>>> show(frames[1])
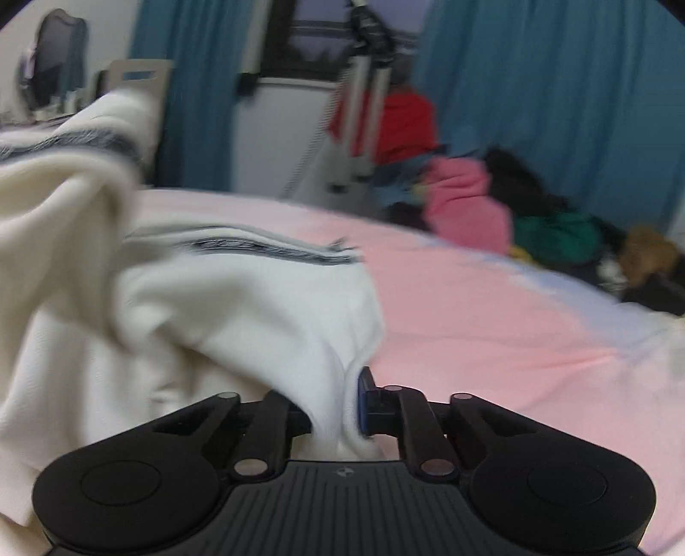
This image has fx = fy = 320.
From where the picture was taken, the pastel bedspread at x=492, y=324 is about 0.29 meters away.
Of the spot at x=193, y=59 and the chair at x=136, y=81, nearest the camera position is the chair at x=136, y=81.
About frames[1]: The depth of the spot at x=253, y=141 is 1.61 meters.
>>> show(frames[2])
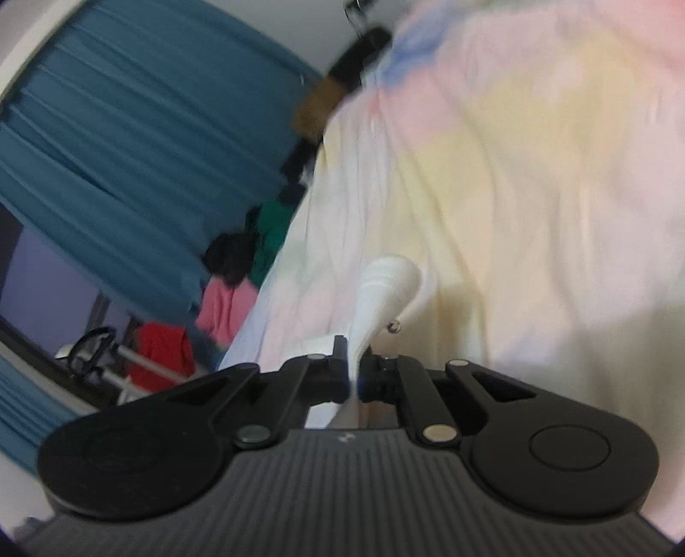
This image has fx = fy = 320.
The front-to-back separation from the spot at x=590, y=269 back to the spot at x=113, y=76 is 0.97 meters.
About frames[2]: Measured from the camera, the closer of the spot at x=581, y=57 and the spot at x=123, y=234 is the spot at x=581, y=57.
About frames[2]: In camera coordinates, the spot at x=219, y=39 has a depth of 1.32 meters.
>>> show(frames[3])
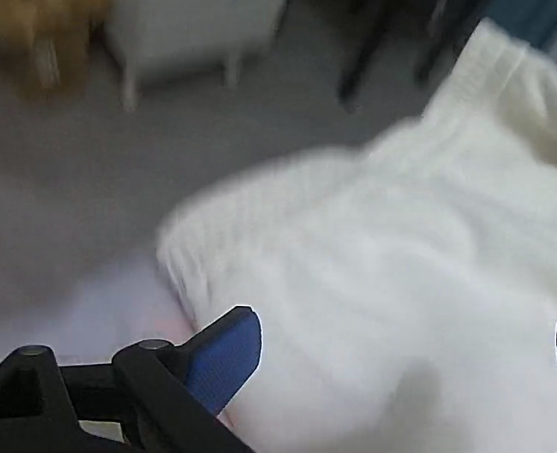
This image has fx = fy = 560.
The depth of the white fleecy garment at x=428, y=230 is 0.32 meters.
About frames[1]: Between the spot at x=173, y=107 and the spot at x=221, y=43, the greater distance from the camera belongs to the spot at x=173, y=107.
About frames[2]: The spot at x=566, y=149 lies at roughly 0.19 meters from the camera.
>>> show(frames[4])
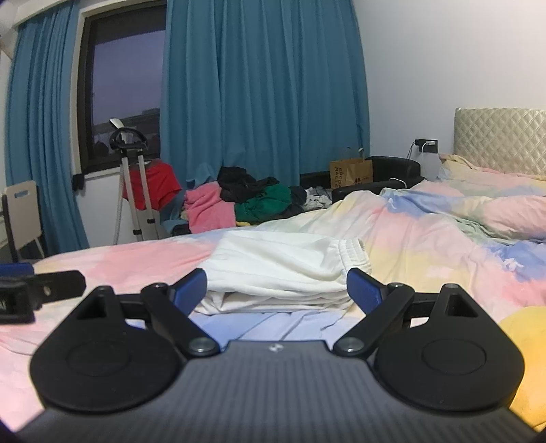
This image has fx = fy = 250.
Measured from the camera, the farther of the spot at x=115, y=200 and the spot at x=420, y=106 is the spot at x=115, y=200.
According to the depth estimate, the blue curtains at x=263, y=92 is 1.71 meters from the camera.
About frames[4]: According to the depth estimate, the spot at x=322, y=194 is 1.71 meters from the camera.
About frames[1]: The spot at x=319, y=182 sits 1.63 meters from the camera.
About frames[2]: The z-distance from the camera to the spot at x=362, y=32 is 1.15 meters.
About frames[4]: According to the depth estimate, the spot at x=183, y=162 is 1.71 meters from the camera.
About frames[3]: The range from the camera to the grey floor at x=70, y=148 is 1.17 meters.
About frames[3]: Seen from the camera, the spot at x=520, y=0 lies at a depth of 1.77 meters.
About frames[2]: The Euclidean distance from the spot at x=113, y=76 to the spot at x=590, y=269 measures 1.99 meters.
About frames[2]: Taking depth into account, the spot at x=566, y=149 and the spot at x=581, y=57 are 0.13 meters apart.
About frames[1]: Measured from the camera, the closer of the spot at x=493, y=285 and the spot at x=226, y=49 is the spot at x=493, y=285.
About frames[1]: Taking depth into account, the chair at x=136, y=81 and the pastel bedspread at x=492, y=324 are 1.34 meters apart.
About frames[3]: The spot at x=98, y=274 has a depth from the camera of 1.03 meters.
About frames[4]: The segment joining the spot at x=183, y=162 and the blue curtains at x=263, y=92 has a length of 0.77 meters.
